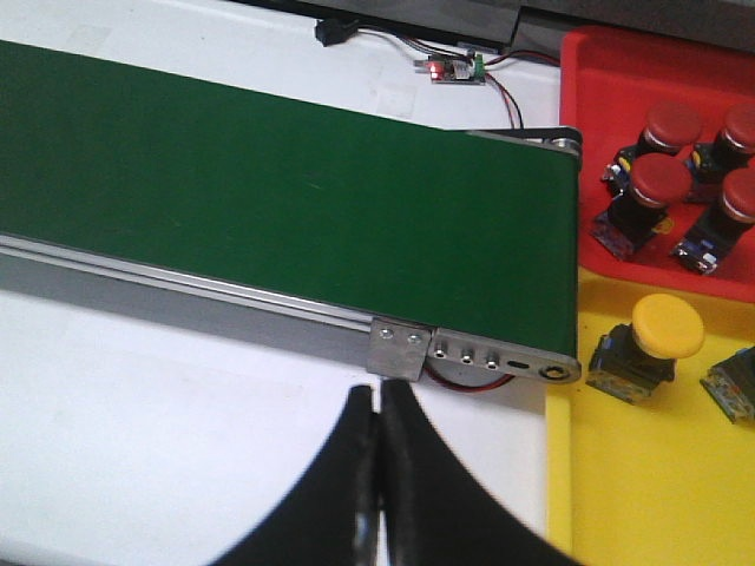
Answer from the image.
Q: left or right of the jaws: the yellow tray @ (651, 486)
A: Right
Q: Robot, how far forward along the gripper's pointing direction is the yellow tray from your fingertips?
A: 17.7 centimeters
Q: By how much should the gripper move forward to bring its tips level with the yellow button @ (669, 333)?
A: 18.0 centimeters
Q: How far are you from the red button @ (675, 124)? Measure from the fingertips.
A: 36.4 centimeters
Q: How far is the yellow button @ (669, 333) displaced sideways from the gripper fingers?
A: 15.1 centimeters to the right
